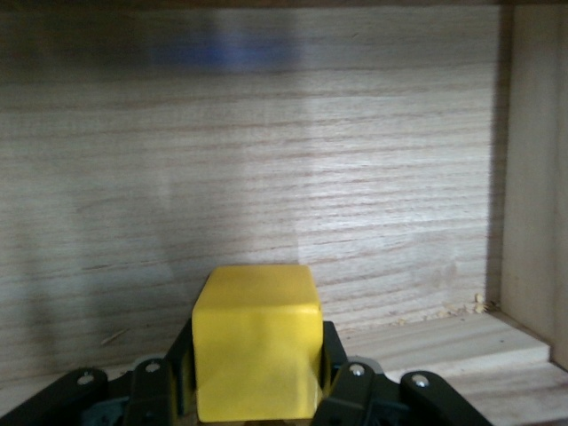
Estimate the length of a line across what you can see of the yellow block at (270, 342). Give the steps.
Real size ≈ 5.0 cm
Edges: (194, 344), (322, 341)
Apparent size = √((322 - 194)² + (344 - 341)²) = 128 px
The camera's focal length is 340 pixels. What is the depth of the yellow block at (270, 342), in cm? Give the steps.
Depth = focal length × real size / apparent size = 340 × 5.0 / 128 = 13.3 cm
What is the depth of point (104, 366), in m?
0.183
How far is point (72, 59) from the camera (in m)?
0.157
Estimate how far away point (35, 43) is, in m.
0.154
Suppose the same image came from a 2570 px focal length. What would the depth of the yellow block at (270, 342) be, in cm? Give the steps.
Depth = focal length × real size / apparent size = 2570 × 5.0 / 128 = 100.4 cm
